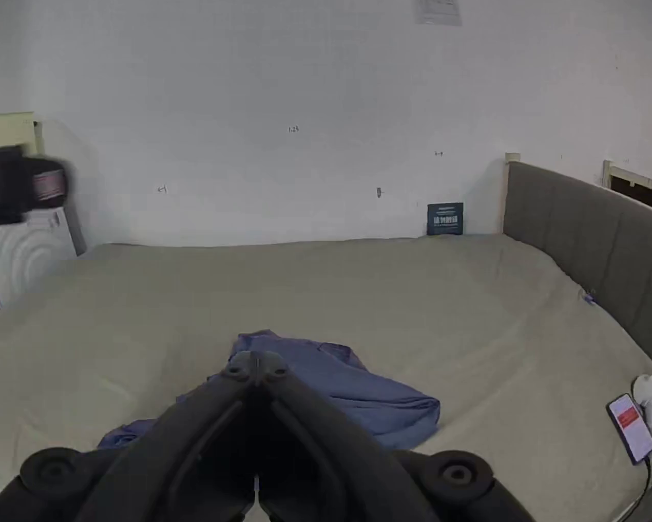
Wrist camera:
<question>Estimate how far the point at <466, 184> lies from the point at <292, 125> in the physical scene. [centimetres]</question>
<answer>79.4</answer>
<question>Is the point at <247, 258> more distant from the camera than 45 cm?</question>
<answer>Yes</answer>
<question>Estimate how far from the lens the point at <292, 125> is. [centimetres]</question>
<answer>107.7</answer>
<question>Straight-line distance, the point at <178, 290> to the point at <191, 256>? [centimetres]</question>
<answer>29.1</answer>
